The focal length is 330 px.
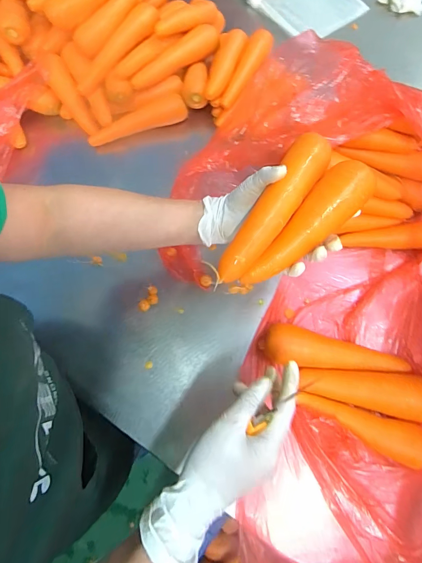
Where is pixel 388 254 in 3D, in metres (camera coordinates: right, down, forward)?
(0.281, -0.047, 0.482)

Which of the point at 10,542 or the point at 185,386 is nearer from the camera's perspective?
the point at 10,542

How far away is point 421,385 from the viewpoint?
399mm

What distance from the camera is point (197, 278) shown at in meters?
0.505

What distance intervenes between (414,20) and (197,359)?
863 mm

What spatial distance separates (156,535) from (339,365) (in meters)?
0.258

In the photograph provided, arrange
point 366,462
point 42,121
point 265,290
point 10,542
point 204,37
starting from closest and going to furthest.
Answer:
point 10,542 < point 366,462 < point 265,290 < point 204,37 < point 42,121

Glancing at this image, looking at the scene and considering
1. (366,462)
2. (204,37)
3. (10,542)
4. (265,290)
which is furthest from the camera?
(204,37)

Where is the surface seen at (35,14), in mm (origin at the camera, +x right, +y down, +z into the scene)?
(-327, -505, 570)

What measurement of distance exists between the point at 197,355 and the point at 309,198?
267 millimetres

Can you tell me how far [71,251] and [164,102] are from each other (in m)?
0.355

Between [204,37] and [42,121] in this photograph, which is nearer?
[204,37]

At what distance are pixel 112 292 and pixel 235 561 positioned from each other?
2.075ft

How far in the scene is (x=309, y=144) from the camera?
0.324m

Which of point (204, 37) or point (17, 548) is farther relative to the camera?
point (204, 37)

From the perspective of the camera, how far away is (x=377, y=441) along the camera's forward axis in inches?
15.76

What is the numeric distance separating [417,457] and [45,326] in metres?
0.499

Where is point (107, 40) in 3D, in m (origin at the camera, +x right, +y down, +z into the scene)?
(-0.180, -0.428, 0.527)

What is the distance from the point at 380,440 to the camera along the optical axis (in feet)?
1.309

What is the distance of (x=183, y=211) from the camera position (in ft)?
1.238

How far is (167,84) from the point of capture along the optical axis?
0.564 m

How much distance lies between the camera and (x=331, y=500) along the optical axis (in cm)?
40.8

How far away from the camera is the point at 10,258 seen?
1.156 feet
